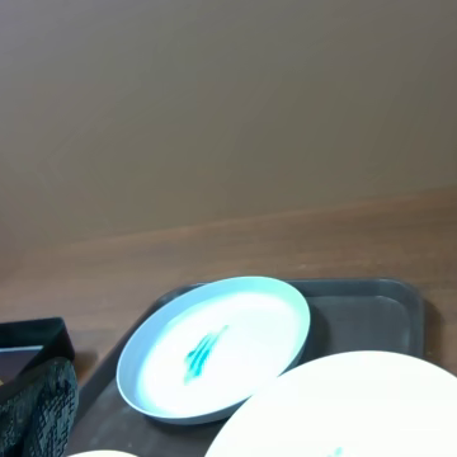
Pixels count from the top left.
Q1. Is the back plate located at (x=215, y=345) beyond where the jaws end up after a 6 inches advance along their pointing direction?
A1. yes

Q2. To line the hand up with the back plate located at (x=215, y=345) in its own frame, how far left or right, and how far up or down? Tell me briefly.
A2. Go 2.3 inches to the left and 7.8 inches down.

